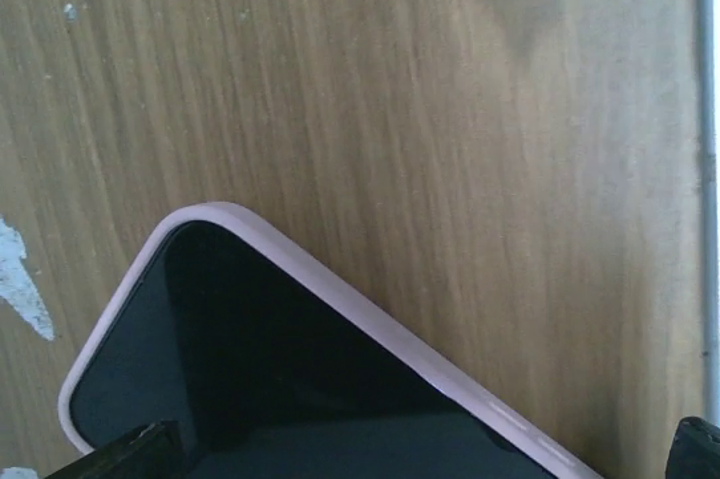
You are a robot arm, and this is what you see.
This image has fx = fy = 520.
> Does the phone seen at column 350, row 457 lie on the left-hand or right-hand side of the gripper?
I'd say left.
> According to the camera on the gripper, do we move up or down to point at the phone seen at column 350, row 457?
Shift down, then it points at the phone seen at column 350, row 457.
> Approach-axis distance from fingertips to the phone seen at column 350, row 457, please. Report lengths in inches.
0.8 in.
